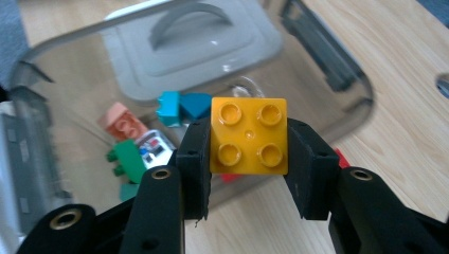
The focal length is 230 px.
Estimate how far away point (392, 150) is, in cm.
29.0
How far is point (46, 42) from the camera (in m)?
0.173
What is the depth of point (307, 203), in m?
0.077
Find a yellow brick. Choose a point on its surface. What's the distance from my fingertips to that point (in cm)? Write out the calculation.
Where the fingertips would meet: at (242, 140), depth ≈ 11.2 cm
Yellow brick: at (248, 119), depth ≈ 9.8 cm
Ahead = object depth - fingertip depth = 9.8 - 11.2 = -1.4 cm
Right of the fingertips ≈ 0.1 cm
Down from the fingertips ≈ -1.0 cm
Distance = sqrt(ahead^2 + right^2 + down^2) = sqrt((-1.4)^2 + 0.1^2 + (-1.0)^2) = 1.7 cm
